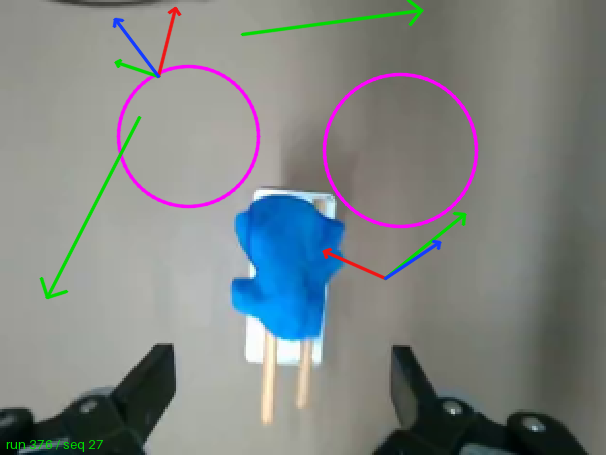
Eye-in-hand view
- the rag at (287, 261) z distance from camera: 32 cm
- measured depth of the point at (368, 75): 47 cm
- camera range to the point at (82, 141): 48 cm
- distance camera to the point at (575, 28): 47 cm
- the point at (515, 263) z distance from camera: 51 cm
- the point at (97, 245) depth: 50 cm
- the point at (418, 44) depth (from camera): 47 cm
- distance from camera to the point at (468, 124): 48 cm
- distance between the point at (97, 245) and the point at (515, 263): 58 cm
